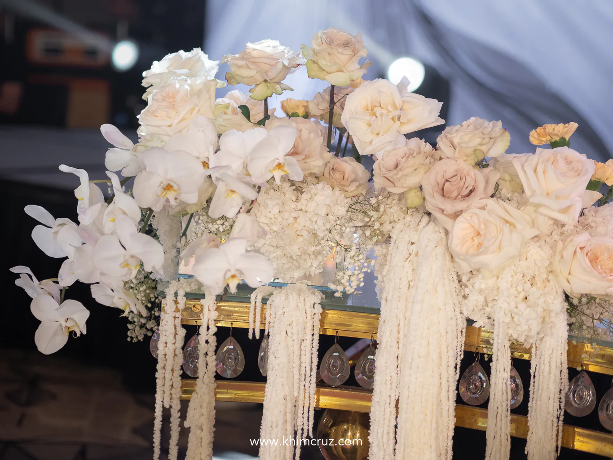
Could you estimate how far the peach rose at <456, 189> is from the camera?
Around 0.832 m.

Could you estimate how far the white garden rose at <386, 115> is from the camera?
Around 0.820 m.

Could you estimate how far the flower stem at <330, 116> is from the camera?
Around 0.979 m.

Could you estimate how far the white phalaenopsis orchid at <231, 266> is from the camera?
Around 0.740 m.

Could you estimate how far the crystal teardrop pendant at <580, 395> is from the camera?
Around 1.020 m.

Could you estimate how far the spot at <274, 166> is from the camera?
Around 0.777 m.

